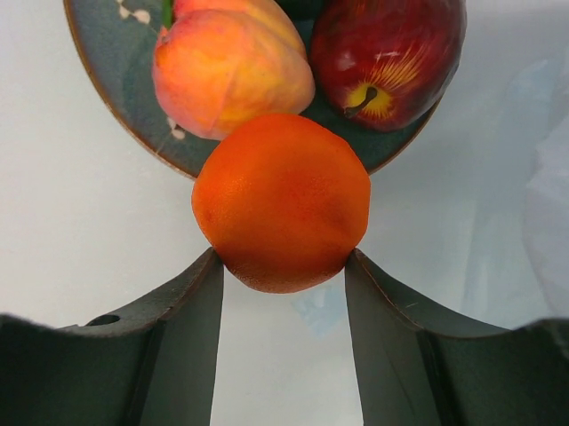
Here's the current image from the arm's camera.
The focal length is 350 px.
How far back from the lens is the spot at (162, 128)? Reply in plain English.
Answer: Roughly 0.190 m.
I'd like the distance from the camera to the spot at (118, 35). Reply in plain English.
Answer: The spot at (118, 35) sits about 0.180 m away.
Which one is deeper in the image, the spot at (76, 67) or the spot at (421, 228)? Reply in plain English.
Answer: The spot at (421, 228) is more distant.
